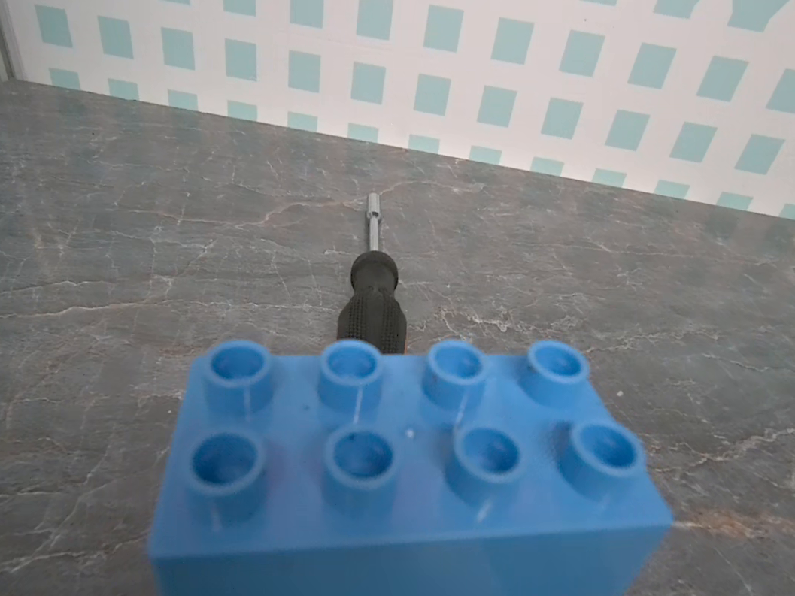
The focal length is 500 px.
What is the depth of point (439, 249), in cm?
32.0
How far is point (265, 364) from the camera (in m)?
0.071
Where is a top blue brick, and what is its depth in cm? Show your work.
Location: (406, 476)
Endpoints: (159, 495), (643, 453)
Size in the image = √((643 - 159)² + (495 - 453)²) = 486 px
True size ≈ 6.2 cm
Distance = focal length · true size / size in the image = 500 · 6.2 / 486 = 6.4 cm
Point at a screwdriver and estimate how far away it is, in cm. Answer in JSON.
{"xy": [371, 267], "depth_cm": 24.7}
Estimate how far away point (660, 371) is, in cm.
25.4
